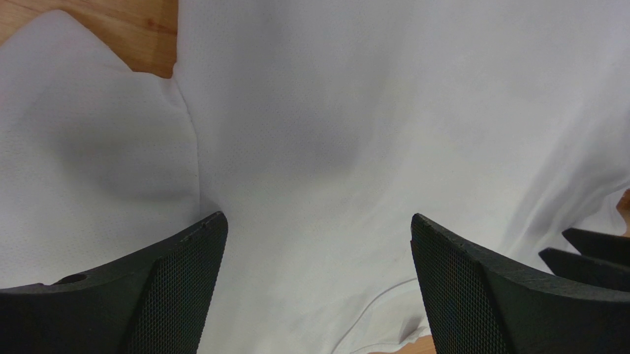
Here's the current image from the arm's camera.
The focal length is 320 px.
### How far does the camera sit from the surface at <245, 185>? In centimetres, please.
15.5 centimetres

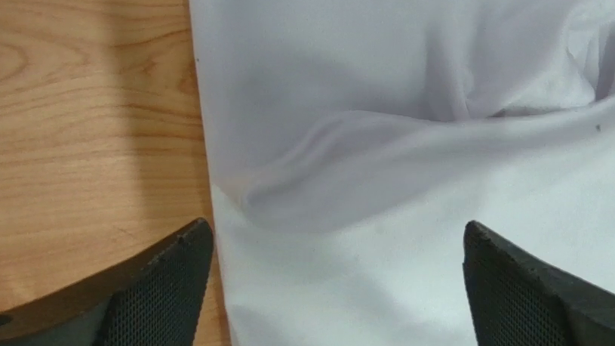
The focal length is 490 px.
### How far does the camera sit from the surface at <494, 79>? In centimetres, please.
18.5 centimetres

